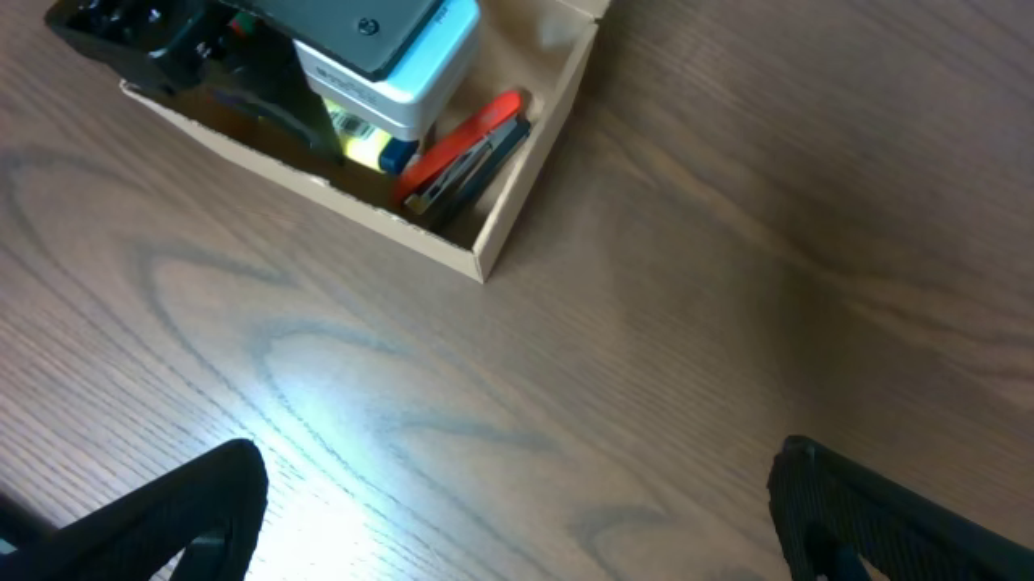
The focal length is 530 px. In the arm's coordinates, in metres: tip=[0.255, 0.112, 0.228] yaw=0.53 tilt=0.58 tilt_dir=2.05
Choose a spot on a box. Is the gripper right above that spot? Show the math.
Box: at (537, 33)
Going straight down, the gripper lands at: (501, 401)
Gap right in the image: about 0.017 m
Gap up in the image: about 0.203 m
Image right, in the arm's axes = (cos(yaw), sin(yaw)) = (cos(0.53), sin(0.53)) = (0.863, 0.506)
Image up, in the arm's axes = (-sin(yaw), cos(yaw)) = (-0.506, 0.863)
Move = gap right * image right + gap up * image up = 0.017 * (0.863, 0.506) + 0.203 * (-0.506, 0.863) = (-0.088, 0.184) m
Goal = tip + move = (0.255, 0.112) + (-0.088, 0.184) = (0.167, 0.296) m
Distance to move = sqrt((-0.088)^2 + 0.184^2) = 0.204 m
Lined up (within 0.02 m)? 0.204 >= 0.02, so no
